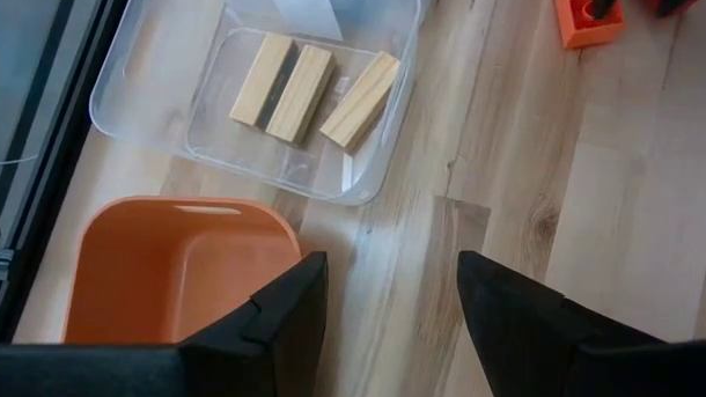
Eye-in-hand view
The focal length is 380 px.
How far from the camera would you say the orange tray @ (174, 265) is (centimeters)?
29.4 cm

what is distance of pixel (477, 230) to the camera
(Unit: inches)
10.2 in

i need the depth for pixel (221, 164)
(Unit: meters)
0.312 m

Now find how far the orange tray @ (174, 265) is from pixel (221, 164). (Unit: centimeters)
8.8 cm

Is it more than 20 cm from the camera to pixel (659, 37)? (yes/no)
yes

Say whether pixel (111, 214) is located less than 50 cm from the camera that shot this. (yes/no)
yes

